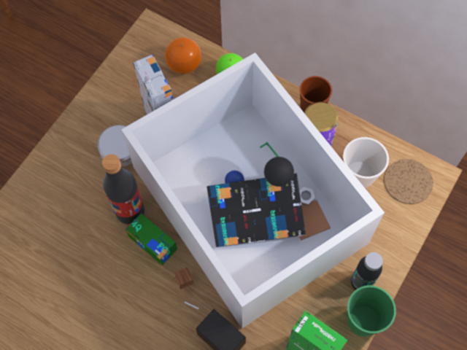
[INFO] farthest of the surface at x=121, y=133 and the bottle at x=367, y=270: The surface at x=121, y=133
[INFO] the cube at x=184, y=278 z-depth: 1.37m
[INFO] the ball at x=279, y=171 distance from lens: 1.34m
